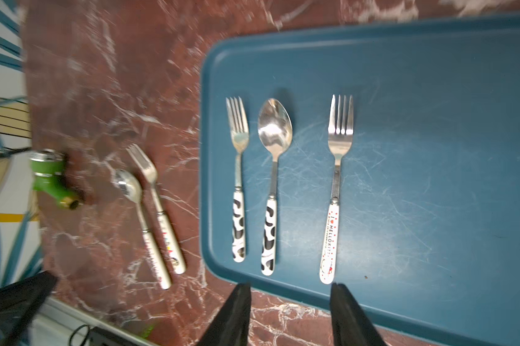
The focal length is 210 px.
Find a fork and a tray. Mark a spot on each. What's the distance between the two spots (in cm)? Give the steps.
Fork: pixel (338, 173), depth ~ 21.3 cm
Tray: pixel (445, 154), depth ~ 18.5 cm
Gap across the image ~ 9.0 cm
Depth gap = 21.3 - 18.5 = 2.8 cm
Total distance = sqrt(gap across the image**2 + depth gap**2) = sqrt(9.0**2 + 2.8**2) = 9.4 cm
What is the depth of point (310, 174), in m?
0.223
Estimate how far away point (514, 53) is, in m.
0.165
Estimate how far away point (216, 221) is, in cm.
27.1
